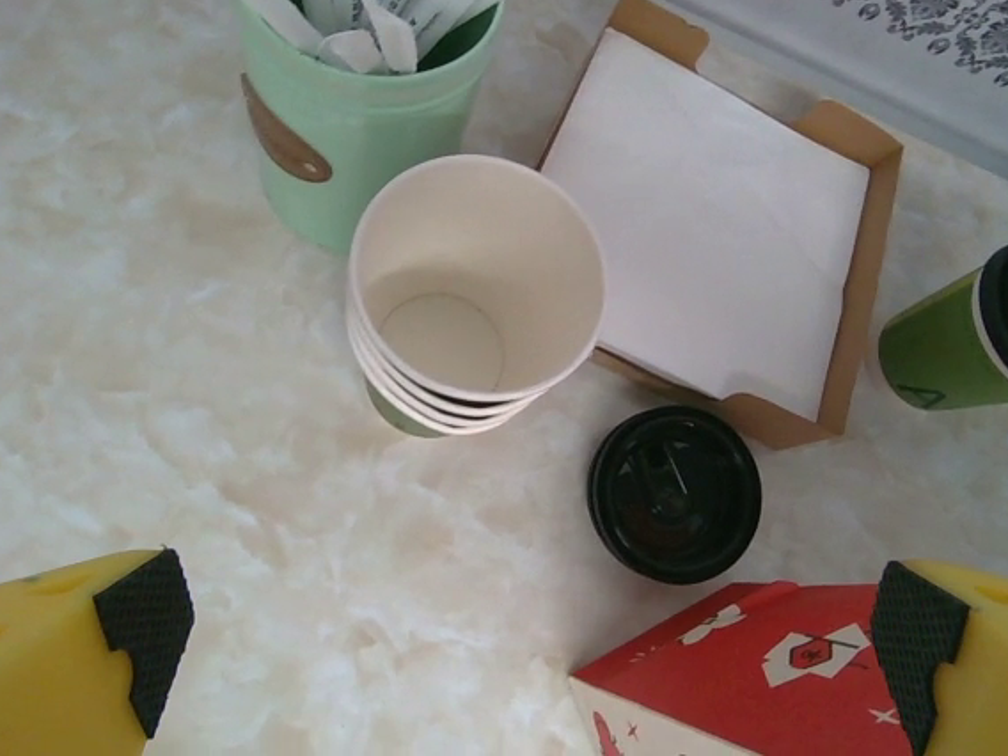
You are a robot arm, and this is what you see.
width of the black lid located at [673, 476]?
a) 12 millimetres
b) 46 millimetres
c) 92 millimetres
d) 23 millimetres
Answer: c
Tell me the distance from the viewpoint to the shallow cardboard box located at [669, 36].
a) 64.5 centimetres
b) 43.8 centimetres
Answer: b
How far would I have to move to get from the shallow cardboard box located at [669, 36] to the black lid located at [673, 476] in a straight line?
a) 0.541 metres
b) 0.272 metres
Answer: b
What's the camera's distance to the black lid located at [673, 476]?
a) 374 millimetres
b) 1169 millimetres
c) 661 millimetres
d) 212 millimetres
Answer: a
